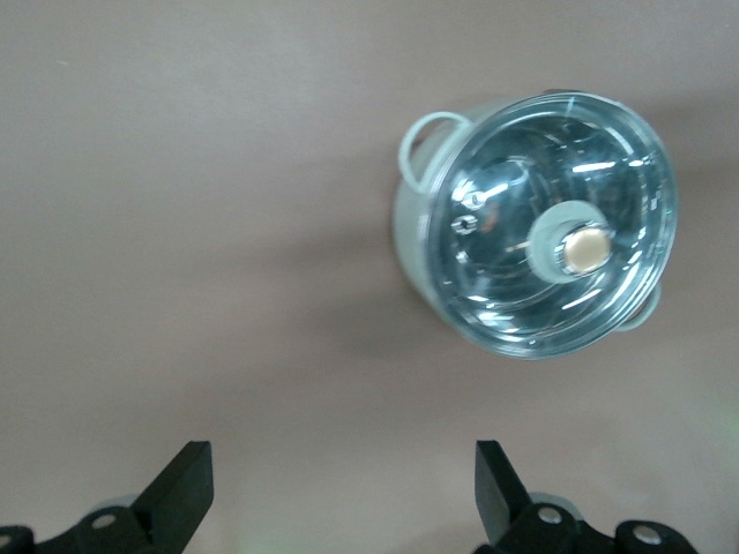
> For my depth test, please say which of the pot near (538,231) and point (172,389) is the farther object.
point (172,389)
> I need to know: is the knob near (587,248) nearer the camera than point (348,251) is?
yes
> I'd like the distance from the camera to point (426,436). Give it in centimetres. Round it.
60 centimetres
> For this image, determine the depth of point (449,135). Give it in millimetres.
385 millimetres
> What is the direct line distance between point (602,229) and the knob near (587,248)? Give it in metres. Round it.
0.02 metres
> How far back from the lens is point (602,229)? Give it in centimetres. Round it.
34 centimetres
